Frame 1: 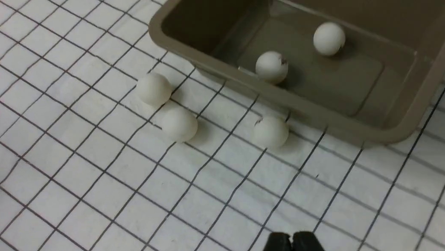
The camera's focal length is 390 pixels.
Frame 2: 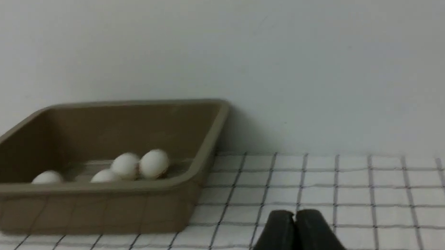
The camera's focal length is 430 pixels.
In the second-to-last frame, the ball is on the right.
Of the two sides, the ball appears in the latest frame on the left.
